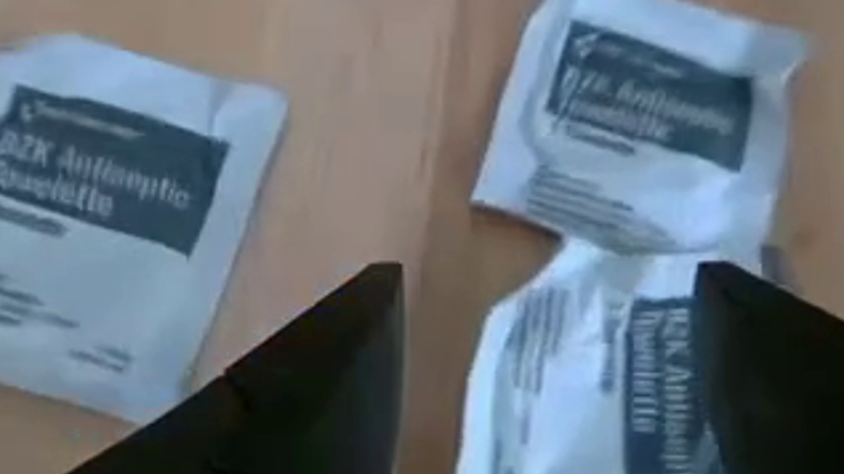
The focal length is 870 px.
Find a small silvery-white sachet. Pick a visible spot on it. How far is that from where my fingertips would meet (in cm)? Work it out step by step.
Where the fingertips would meet: pixel (561, 293), depth ~ 10.9 cm
Small silvery-white sachet: pixel (41, 278), depth ~ 13.0 cm
Forward = object depth - fingertip depth = 13.0 - 10.9 = 2.1 cm
Right of the fingertips ~ -7.7 cm
Down from the fingertips ~ 0.2 cm
Distance = sqrt(forward**2 + right**2 + down**2) = sqrt(2.1**2 + (-7.7)**2 + 0.2**2) = 8.0 cm
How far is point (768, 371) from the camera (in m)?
0.084
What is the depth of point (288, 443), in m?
0.062
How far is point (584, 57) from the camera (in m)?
0.158
